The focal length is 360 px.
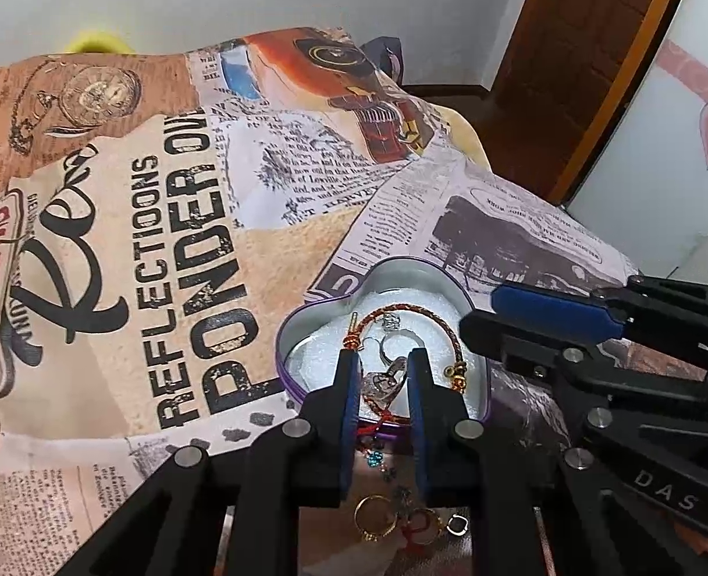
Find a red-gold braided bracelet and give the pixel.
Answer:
[416, 309]

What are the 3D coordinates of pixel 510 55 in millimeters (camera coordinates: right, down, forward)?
(880, -1346, 1609)

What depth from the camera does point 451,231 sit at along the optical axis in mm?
255

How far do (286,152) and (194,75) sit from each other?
401 mm

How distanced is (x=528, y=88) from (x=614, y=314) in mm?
2065

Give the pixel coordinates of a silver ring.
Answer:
(387, 348)

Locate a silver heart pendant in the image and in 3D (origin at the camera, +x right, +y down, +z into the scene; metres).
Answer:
[384, 385], at (0.013, 0.044, 0.156)

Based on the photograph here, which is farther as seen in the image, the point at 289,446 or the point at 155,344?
the point at 155,344

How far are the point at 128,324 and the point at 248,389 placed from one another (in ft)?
0.279

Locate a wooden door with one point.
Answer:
[590,41]

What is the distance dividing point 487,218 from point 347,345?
0.168 m

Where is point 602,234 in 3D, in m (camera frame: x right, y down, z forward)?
(0.872, -0.182, 1.030)

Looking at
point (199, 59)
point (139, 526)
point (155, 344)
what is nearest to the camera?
point (139, 526)

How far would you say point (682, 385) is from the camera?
0.219ft

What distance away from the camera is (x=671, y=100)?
24.53 inches

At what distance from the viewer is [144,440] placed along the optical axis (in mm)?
145

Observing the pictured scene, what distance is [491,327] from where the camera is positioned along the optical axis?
12.5 cm

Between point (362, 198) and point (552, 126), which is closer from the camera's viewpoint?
point (362, 198)

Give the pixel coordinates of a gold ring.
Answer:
(372, 516)

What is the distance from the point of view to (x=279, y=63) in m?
0.521

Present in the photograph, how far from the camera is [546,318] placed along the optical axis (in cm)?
13.3

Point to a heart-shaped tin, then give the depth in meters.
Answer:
[416,262], 0.193 meters

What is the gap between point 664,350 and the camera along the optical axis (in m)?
0.106
